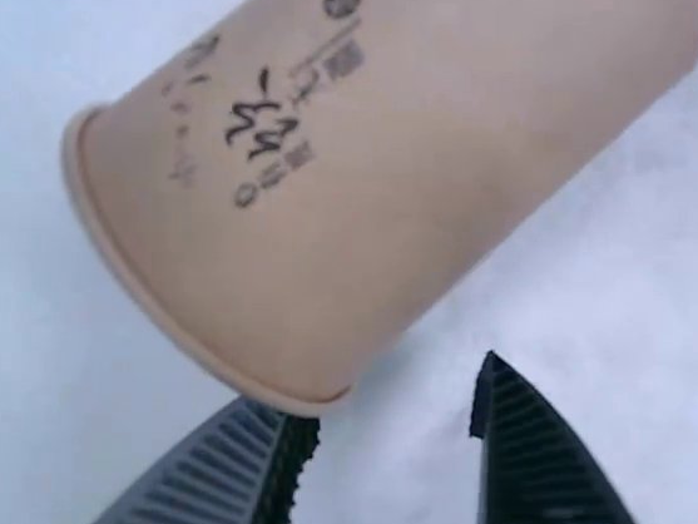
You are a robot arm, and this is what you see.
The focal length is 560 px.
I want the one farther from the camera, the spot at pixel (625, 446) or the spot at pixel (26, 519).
Farther: the spot at pixel (26, 519)
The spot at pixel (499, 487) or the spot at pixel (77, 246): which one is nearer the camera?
The spot at pixel (499, 487) is nearer the lens.
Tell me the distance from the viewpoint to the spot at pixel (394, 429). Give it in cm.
It's roughly 16.2 cm from the lens.
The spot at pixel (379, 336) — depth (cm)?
Roughly 9.8 cm.
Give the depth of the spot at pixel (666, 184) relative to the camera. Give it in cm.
The camera is 12.9 cm from the spot at pixel (666, 184).
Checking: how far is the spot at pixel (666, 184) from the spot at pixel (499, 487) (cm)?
roughly 8.3 cm
